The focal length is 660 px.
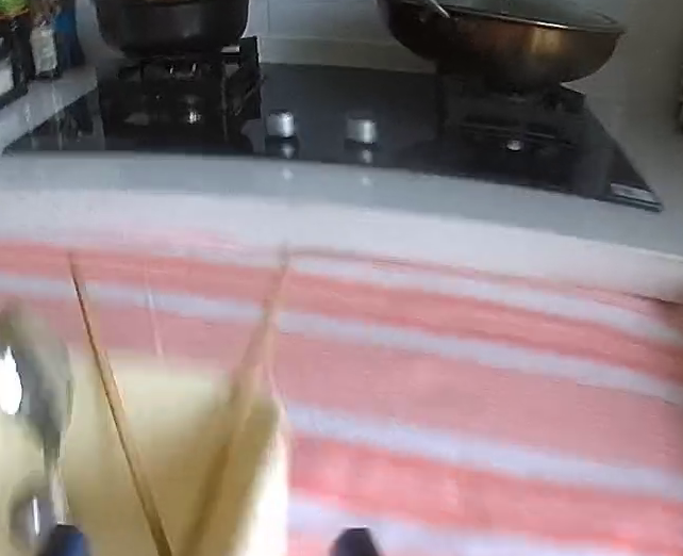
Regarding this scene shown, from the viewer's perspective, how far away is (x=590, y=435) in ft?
1.417

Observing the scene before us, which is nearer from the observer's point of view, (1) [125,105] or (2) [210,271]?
(2) [210,271]

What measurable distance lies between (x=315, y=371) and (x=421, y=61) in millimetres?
751

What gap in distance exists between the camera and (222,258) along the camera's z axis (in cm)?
60.0

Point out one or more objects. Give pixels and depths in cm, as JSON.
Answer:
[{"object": "black hob", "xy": [327, 132], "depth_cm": 74.2}]

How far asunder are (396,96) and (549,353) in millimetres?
493

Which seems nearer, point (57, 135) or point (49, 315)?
point (49, 315)

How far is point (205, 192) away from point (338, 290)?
0.161 m

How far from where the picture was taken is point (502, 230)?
1.911 ft

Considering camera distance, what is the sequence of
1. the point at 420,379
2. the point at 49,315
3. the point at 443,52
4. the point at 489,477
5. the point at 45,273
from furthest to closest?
the point at 443,52
the point at 45,273
the point at 49,315
the point at 420,379
the point at 489,477

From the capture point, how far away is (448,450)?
413mm

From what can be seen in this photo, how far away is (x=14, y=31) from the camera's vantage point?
95.2 cm

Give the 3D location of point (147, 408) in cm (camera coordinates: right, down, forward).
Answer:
(-8.9, 6.0, 28.7)

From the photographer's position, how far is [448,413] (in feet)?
1.454

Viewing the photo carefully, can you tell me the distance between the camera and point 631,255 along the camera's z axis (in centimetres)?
57.2

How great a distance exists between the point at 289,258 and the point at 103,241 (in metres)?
0.190

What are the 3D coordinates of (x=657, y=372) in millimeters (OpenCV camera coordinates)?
(267, 68, 498)

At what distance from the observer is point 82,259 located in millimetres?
592
